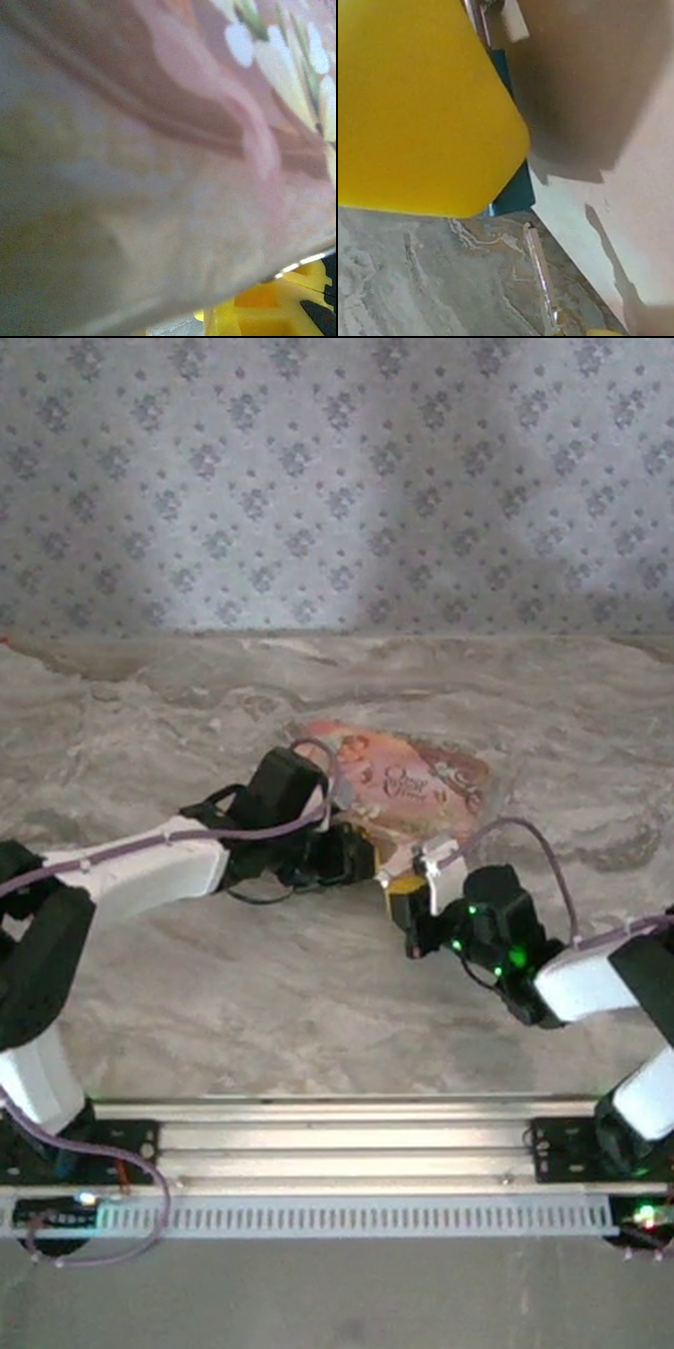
depth reading for the small teal-blue padlock at (x=513, y=189): 86 millimetres
depth of the surface at (x=453, y=20): 66 millimetres
farther one between the surface at (x=371, y=269) and the surface at (x=402, y=149): the surface at (x=371, y=269)
measured depth of the surface at (x=341, y=313): 184 millimetres
the surface at (x=657, y=207) distance to camera: 77 millimetres
distance from camera to the surface at (x=429, y=331): 170 millimetres
point-to-point distance the small teal-blue padlock at (x=513, y=189)–the surface at (x=371, y=269): 119 millimetres
the surface at (x=371, y=126) depth: 64 millimetres
